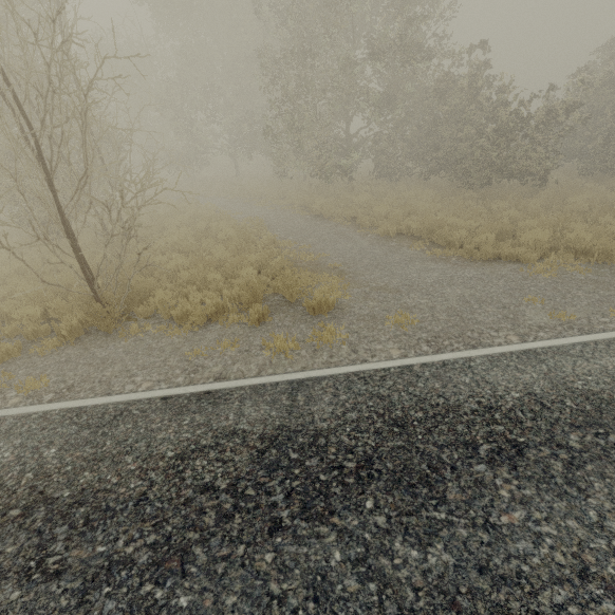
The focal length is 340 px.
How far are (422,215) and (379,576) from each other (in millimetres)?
12508

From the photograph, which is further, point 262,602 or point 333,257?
point 333,257

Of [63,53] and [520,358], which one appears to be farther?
[63,53]

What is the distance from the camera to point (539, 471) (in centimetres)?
324

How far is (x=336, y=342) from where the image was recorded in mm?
5877

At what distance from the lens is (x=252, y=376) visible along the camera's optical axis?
5139mm

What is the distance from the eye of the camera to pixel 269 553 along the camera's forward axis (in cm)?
270

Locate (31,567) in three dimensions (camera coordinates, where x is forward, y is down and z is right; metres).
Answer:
(2.68, 2.16, -2.30)

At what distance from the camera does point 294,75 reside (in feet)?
53.7

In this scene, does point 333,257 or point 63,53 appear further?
point 333,257

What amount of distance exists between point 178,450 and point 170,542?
1048 millimetres

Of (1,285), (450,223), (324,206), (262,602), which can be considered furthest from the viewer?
(324,206)

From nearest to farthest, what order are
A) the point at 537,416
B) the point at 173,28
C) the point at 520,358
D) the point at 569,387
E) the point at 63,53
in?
the point at 537,416
the point at 569,387
the point at 520,358
the point at 63,53
the point at 173,28

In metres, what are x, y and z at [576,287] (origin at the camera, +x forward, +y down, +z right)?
(7.24, -0.40, 5.59)

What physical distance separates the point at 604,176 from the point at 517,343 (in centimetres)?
1678

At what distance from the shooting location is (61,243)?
42.0 ft

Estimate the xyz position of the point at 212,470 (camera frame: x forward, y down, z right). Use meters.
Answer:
(3.46, 1.71, -0.99)

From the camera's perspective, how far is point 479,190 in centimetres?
1637

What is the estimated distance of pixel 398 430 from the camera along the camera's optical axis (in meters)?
3.82

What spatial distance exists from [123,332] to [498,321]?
23.7 ft

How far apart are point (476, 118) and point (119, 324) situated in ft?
56.1

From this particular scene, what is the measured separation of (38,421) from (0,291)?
680cm

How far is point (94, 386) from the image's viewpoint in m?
5.20
